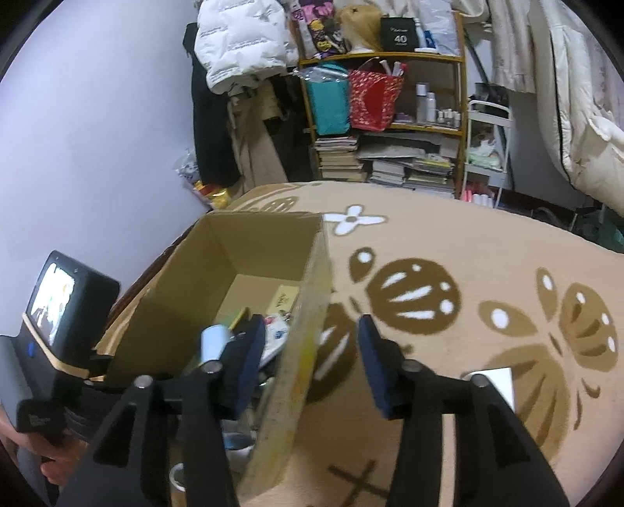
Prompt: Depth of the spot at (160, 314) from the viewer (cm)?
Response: 19.7 cm

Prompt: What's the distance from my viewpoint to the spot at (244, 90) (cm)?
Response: 80.0 cm

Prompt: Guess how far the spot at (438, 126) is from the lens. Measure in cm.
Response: 78.8 cm

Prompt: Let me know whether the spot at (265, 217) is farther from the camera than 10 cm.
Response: yes

